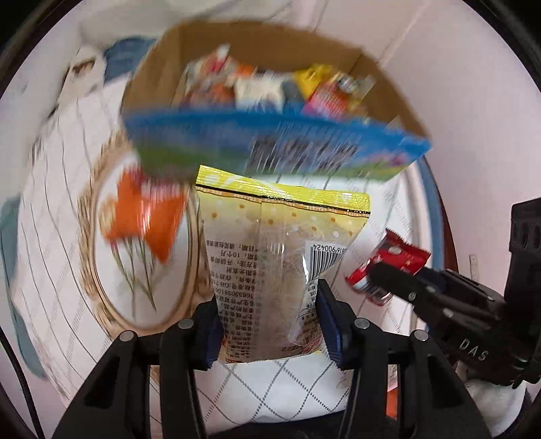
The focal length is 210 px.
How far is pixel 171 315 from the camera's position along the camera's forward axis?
0.685ft

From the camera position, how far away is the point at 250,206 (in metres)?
0.087

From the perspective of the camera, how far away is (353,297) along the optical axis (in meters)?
0.238

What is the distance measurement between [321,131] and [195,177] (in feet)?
0.462

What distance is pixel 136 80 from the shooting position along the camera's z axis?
0.145 meters

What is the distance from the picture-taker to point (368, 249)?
25.9 cm

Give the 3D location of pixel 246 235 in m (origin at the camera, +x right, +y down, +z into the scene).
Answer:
(-0.010, 0.003, 0.088)

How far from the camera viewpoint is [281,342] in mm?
99

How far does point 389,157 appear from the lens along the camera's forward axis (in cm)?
20.6

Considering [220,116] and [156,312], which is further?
[156,312]

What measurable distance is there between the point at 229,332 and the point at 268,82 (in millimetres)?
306

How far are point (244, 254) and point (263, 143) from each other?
120 mm

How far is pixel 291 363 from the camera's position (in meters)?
0.231

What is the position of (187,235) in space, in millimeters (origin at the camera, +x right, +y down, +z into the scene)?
(-97, 8, 227)

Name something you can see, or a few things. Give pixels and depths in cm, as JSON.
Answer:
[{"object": "yellow snack bag", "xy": [280, 243], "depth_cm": 9.0}, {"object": "cardboard box", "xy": [270, 134], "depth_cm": 16.1}, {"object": "orange packet", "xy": [145, 216], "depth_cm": 21.7}]

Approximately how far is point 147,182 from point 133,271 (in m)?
0.111

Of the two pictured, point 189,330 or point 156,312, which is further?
point 156,312

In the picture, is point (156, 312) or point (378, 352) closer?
point (378, 352)
